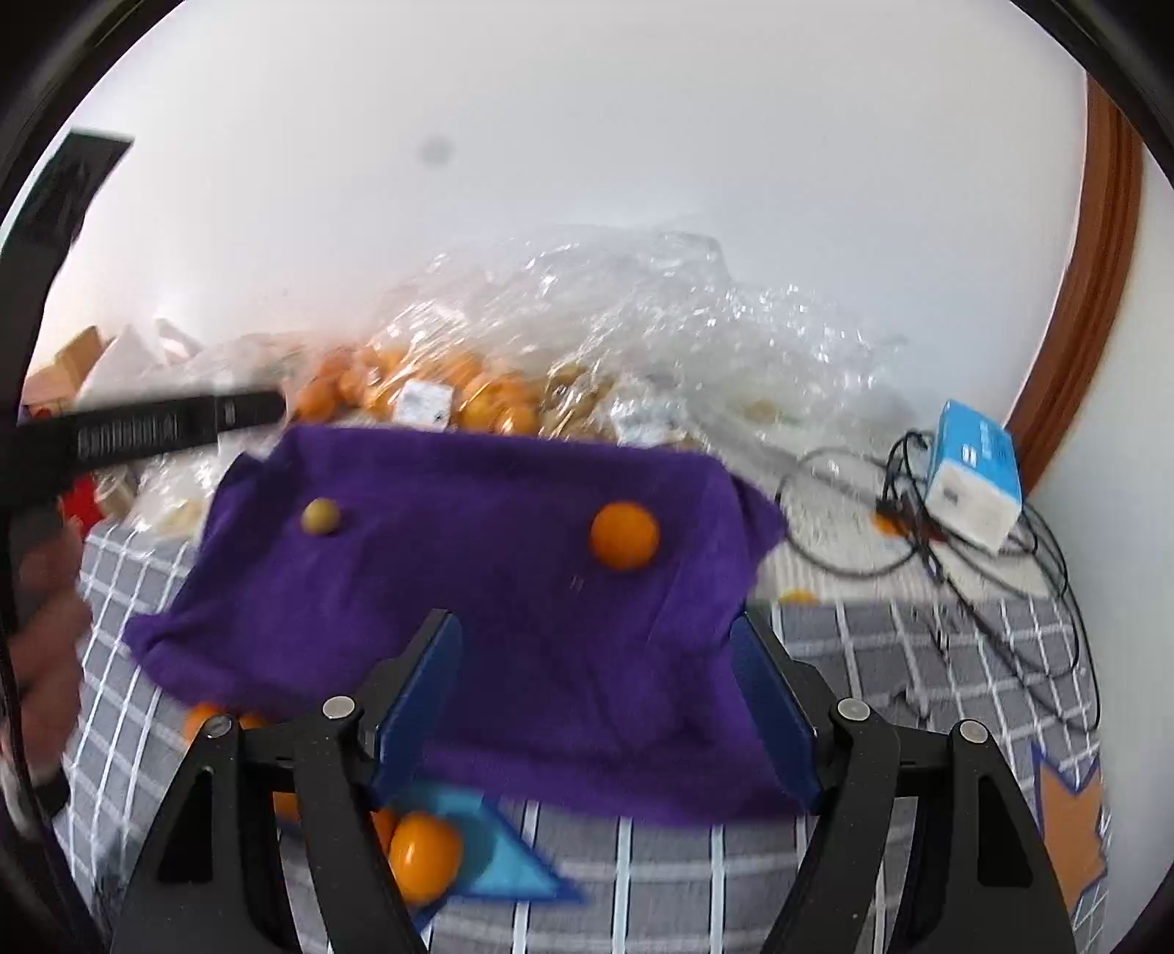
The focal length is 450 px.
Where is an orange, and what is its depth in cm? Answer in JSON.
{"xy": [625, 534], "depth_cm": 25.0}
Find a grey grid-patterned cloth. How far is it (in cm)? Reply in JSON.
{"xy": [870, 647], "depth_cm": 22.2}
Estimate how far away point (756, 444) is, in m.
0.334
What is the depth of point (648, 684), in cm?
21.2
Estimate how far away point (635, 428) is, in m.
0.313
